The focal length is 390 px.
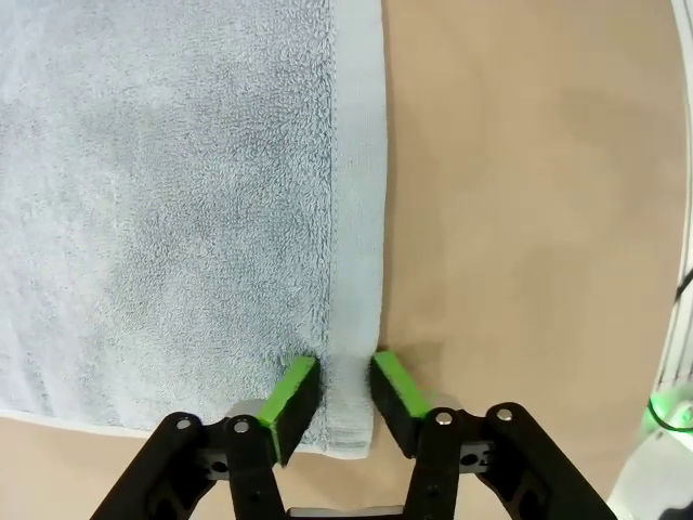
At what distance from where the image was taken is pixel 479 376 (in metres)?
0.154

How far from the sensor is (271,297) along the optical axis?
14.5cm

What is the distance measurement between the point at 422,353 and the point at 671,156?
14.8 cm

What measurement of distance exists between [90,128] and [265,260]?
0.298 ft

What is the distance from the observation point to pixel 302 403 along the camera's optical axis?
127 mm

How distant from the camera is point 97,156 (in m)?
0.130

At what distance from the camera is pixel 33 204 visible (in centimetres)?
13.3

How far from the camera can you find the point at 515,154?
0.132 meters

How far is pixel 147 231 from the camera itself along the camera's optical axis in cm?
13.8

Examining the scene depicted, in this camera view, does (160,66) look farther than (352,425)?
No

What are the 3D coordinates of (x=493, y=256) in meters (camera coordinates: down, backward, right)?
(-0.004, -0.142, 0.056)

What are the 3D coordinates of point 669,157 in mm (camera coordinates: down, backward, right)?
(-50, -130, 148)

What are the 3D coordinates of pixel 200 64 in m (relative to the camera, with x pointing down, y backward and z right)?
(-0.073, -0.123, -0.052)

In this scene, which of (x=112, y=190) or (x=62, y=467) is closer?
(x=112, y=190)

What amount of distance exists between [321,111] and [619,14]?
14.2cm

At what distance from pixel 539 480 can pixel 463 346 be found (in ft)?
0.246

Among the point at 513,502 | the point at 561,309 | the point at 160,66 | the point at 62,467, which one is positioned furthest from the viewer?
the point at 62,467

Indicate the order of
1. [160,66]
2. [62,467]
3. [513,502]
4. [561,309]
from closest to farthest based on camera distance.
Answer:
[513,502]
[160,66]
[561,309]
[62,467]

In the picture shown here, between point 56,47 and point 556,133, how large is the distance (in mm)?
210

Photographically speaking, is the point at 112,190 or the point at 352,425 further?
the point at 352,425

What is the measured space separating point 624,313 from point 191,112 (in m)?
0.201

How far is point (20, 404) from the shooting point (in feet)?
0.524

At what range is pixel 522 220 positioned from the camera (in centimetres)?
13.8
